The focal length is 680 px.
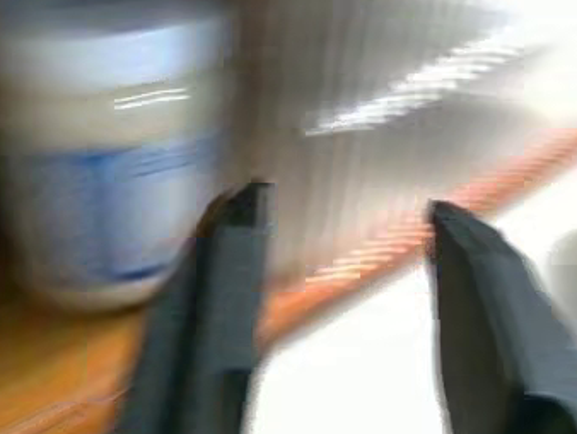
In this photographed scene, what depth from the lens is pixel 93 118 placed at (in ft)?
0.56

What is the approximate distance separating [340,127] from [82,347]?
100 mm

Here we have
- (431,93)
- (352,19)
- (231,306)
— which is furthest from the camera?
(431,93)

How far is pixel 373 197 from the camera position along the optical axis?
0.23 metres

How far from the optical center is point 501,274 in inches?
3.22

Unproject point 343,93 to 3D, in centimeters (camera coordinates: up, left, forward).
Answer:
(3.4, -1.5, 18.4)

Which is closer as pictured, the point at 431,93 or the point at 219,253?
the point at 219,253

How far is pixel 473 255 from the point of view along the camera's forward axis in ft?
0.28

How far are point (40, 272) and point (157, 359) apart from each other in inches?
6.22

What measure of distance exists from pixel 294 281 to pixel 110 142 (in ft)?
0.25

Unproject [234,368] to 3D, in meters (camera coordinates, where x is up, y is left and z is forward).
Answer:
(-0.015, 0.005, 0.068)

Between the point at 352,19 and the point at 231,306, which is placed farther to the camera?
the point at 352,19

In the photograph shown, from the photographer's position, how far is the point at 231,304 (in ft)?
0.25

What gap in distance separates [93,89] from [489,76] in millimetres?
140

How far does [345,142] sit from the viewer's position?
19.7 centimetres

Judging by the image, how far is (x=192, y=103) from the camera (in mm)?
180

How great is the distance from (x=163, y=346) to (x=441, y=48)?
160mm

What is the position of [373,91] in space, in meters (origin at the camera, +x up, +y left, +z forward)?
(0.037, -0.024, 0.192)

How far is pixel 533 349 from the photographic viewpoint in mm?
72

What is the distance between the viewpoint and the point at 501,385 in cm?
7.4

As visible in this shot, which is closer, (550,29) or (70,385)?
(70,385)

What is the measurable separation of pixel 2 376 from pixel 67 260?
0.04 metres

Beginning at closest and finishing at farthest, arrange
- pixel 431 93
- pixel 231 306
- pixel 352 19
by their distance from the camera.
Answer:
pixel 231 306, pixel 352 19, pixel 431 93
